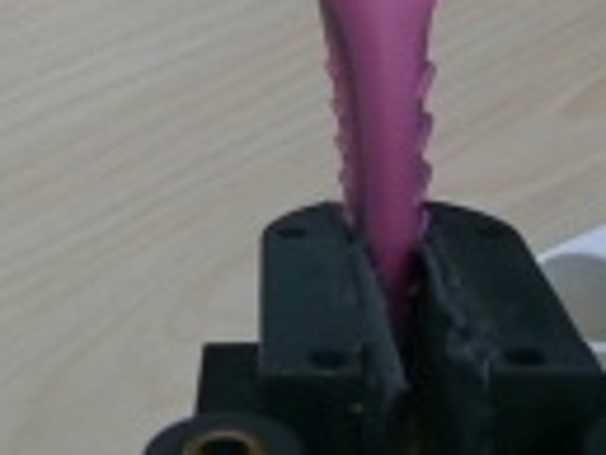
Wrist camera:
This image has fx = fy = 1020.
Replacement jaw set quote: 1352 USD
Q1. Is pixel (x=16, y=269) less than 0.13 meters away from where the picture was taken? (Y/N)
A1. N.

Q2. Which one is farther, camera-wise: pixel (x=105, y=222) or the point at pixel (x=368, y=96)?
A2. pixel (x=105, y=222)

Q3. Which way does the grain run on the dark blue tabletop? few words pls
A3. Surface is light wood-tone, not dark blue; grain runs diagonally.

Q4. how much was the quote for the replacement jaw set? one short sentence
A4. The replacement jaw set was quoted at 1352 USD.

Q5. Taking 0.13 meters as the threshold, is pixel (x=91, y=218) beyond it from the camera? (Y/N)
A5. Y.

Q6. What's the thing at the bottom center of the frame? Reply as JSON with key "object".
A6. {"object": "black two-jaw gripper"}

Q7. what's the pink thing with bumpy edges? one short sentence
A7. It's a long pink piece with ridged edges, possibly a handle, but I can't tell what it belongs to.

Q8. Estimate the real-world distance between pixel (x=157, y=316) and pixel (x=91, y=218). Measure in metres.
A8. 0.043

